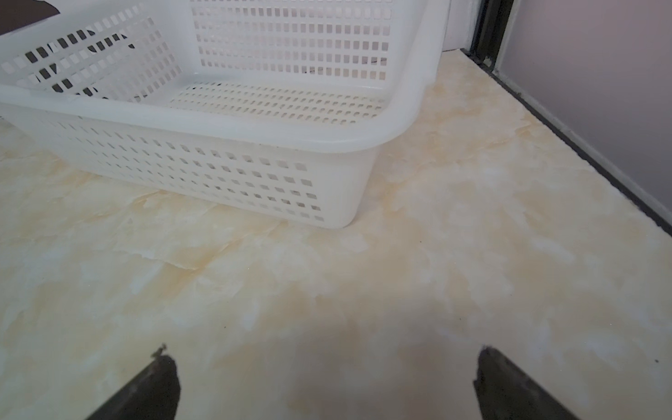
Operator: Is the point at (357, 83) located more distant from the camera compared to the point at (458, 42)?
a: No b: Yes
Robot: a
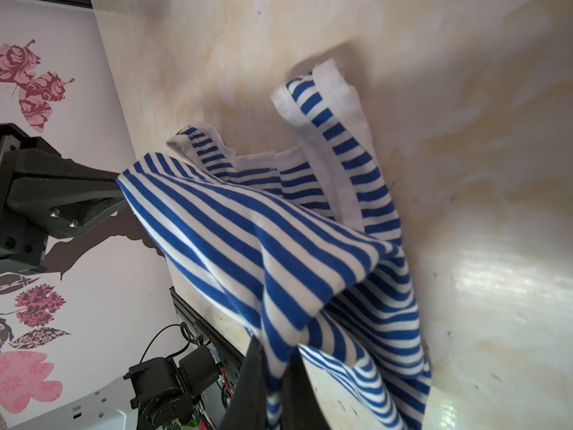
Operator: Is the point at (319, 180) located more distant from the camera compared to the point at (348, 26)?
a: Yes b: No
Robot: a
